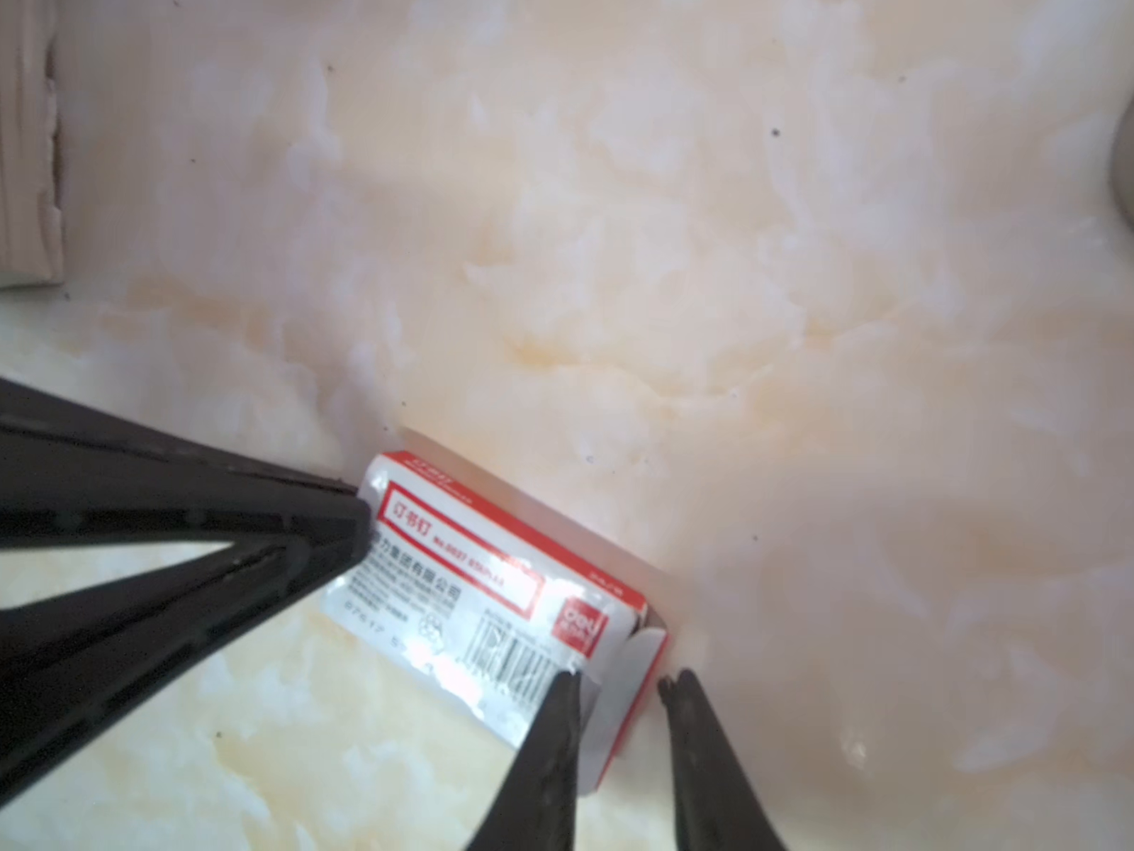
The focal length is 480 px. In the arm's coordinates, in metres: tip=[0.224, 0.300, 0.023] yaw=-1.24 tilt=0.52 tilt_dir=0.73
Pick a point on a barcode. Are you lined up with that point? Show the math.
Barcode: pixel (500, 657)
Spot straight below the gripper: (622, 683)
Error right in the picture ~ -0.028 m
Error up in the picture ~ 0.002 m
Picture right, in the arm's axes = (cos(yaw), sin(yaw)) = (cos(-1.24), sin(-1.24)) = (0.325, -0.946)
Picture up, in the arm's axes = (-sin(yaw), cos(yaw)) = (0.946, 0.325)
Move = error right * picture right + error up * picture up = -0.028 * (0.325, -0.946) + 0.002 * (0.946, 0.325) = (-0.007, 0.027) m
New position = tip + move = (0.224, 0.300) + (-0.007, 0.027) = (0.217, 0.327) m
Distance to move = sqrt((-0.007)**2 + 0.027**2) = 0.028 m
Lined up (within 0.02 m)? 0.028 >= 0.02, so no
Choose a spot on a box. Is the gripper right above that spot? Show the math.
Box: pixel (472, 598)
Spot straight below the gripper: (622, 683)
Error right in the picture ~ -0.034 m
Error up in the picture ~ 0.014 m
Picture right, in the arm's axes = (cos(yaw), sin(yaw)) = (cos(-1.24), sin(-1.24)) = (0.325, -0.946)
Picture up, in the arm's axes = (-sin(yaw), cos(yaw)) = (0.946, 0.325)
Move = error right * picture right + error up * picture up = -0.034 * (0.325, -0.946) + 0.014 * (0.946, 0.325) = (0.002, 0.037) m
New position = tip + move = (0.224, 0.300) + (0.002, 0.037) = (0.226, 0.337) m
Distance to move = sqrt(0.002**2 + 0.037**2) = 0.037 m
Lined up (within 0.02 m)? 0.037 >= 0.02, so no
